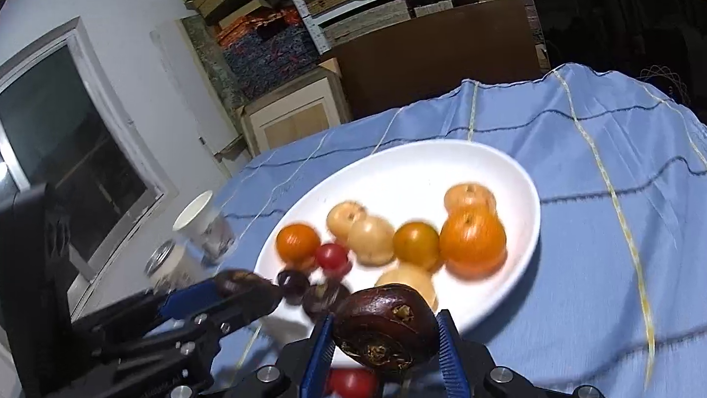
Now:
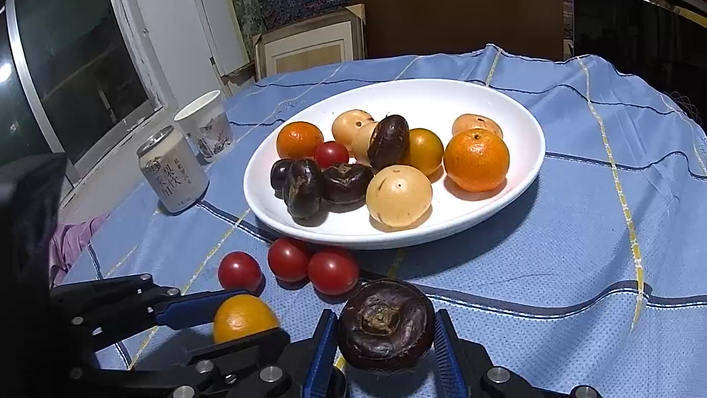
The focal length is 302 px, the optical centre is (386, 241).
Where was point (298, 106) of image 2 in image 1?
[292, 191]
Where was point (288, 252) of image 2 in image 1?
hidden
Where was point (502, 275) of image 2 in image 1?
[515, 355]
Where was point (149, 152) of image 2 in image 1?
[156, 271]
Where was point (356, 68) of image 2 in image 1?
[341, 135]
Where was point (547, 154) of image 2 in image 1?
[544, 203]
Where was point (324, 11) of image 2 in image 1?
[299, 71]
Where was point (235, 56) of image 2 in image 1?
[223, 132]
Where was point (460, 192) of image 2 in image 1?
[462, 279]
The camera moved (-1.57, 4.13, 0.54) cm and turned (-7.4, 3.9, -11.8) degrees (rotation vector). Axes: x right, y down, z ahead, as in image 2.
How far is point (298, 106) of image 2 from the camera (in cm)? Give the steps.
Same point in image 1: (292, 191)
Lens distortion: too large to triangulate
Estimated depth: about 42.2 cm
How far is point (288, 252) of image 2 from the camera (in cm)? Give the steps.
Same point in image 1: hidden, so can't triangulate
Estimated depth: about 17.9 cm
